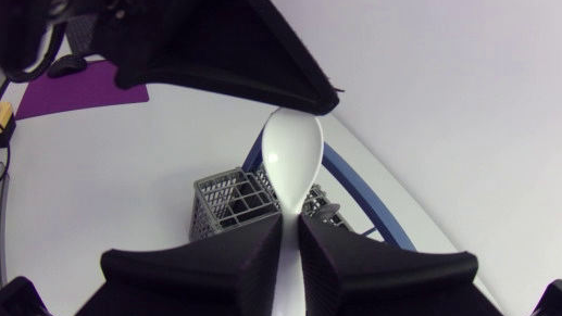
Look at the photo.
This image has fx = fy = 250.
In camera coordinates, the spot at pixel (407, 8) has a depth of 546 millimetres.
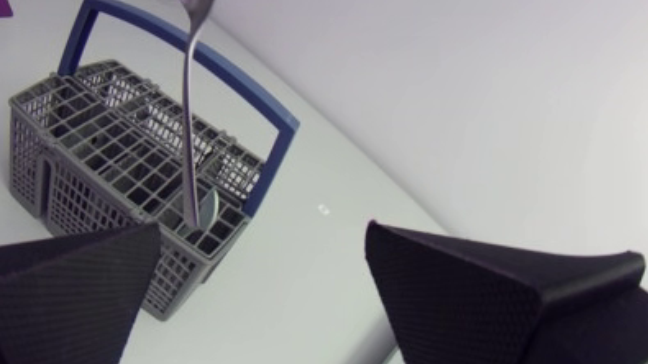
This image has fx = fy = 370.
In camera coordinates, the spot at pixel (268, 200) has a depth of 522 millimetres.
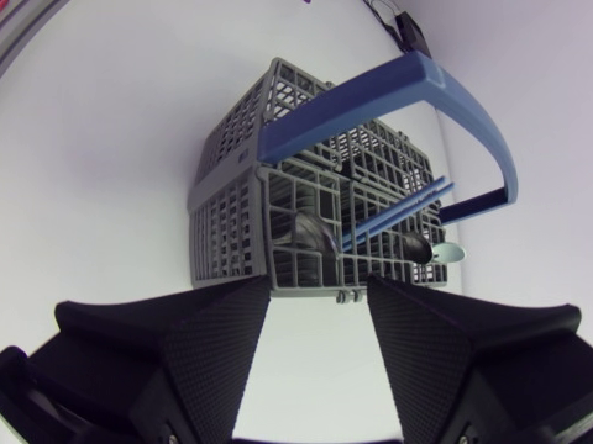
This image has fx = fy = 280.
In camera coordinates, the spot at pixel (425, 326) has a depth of 67 millimetres.
